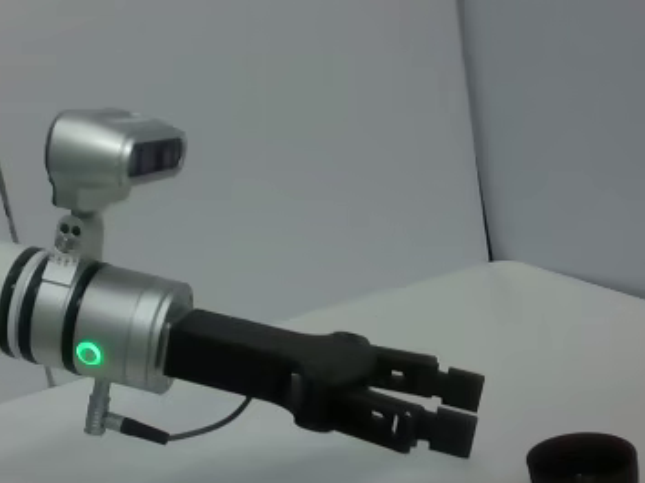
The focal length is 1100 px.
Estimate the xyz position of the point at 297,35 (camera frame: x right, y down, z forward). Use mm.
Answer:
(-20, -165, 887)

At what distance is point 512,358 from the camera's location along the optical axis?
2.500ft

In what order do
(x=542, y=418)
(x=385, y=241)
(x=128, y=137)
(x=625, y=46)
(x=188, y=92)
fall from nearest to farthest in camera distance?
1. (x=128, y=137)
2. (x=542, y=418)
3. (x=625, y=46)
4. (x=188, y=92)
5. (x=385, y=241)

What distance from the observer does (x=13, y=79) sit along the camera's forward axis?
2.632 ft

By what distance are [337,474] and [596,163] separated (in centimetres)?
34.8

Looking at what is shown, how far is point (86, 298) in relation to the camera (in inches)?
21.42

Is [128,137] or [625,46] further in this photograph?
[625,46]

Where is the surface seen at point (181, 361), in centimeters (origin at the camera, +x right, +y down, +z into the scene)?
(-7.0, 6.0, 54.3)

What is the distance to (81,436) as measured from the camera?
747mm

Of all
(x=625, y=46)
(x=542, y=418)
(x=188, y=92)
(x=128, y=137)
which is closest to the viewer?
(x=128, y=137)

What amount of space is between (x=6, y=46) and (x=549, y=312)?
44.8 cm

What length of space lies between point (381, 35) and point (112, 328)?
0.46m

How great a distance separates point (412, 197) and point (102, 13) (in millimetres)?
309

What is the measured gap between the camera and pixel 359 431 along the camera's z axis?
530mm

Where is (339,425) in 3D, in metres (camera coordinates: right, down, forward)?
(0.008, 0.089, 0.533)

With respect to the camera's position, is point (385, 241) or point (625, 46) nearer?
point (625, 46)

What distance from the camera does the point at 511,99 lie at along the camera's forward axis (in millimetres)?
920

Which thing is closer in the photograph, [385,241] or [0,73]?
[0,73]

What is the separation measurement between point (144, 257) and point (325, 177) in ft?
0.55

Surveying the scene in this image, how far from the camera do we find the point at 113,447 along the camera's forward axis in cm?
72.0

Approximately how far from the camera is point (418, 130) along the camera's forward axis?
94.9 centimetres

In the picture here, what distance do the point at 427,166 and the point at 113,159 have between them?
465 mm

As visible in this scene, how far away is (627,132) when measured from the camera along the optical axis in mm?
805
